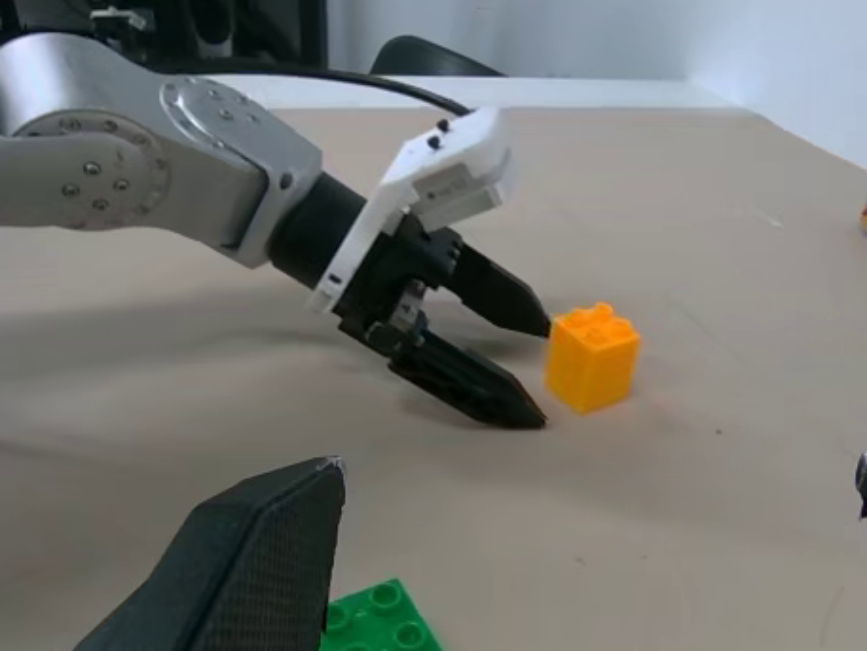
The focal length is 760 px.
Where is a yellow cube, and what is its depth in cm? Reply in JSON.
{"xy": [592, 342], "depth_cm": 32.3}
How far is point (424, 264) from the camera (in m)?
0.318
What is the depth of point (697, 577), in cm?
27.6
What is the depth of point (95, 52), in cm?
26.0
